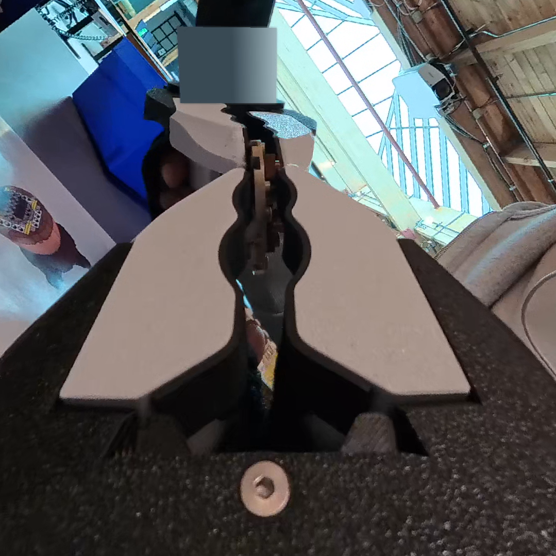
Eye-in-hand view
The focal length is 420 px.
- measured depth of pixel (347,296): 83 mm
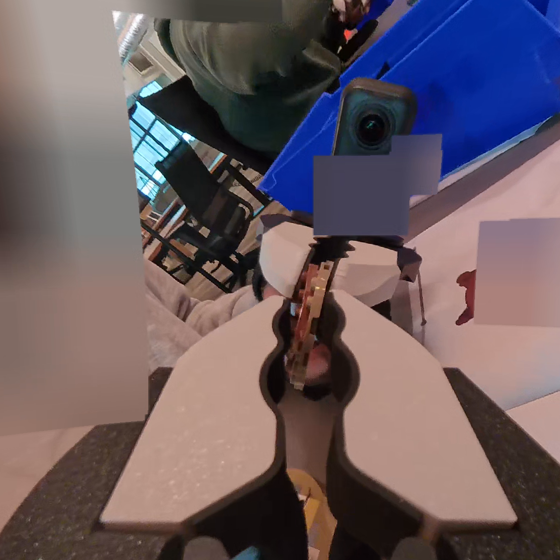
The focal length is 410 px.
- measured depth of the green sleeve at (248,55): 874 mm
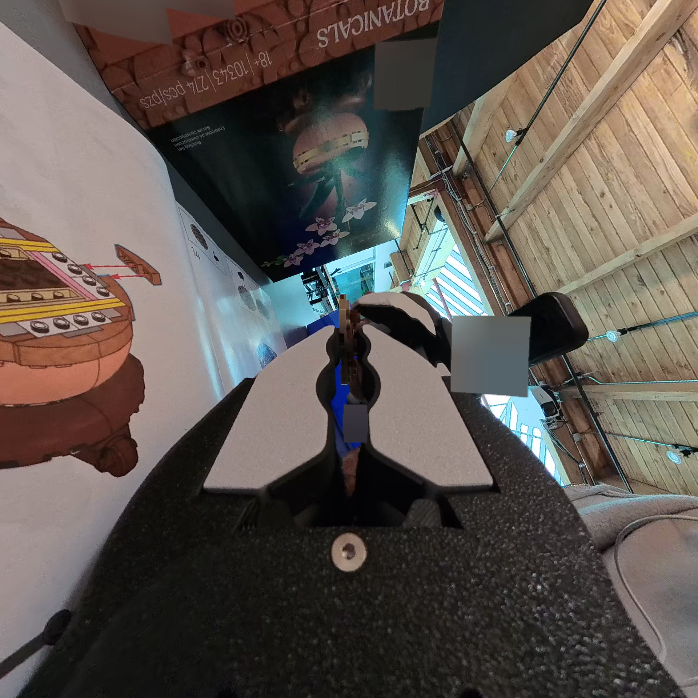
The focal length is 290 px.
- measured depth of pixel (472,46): 362 mm
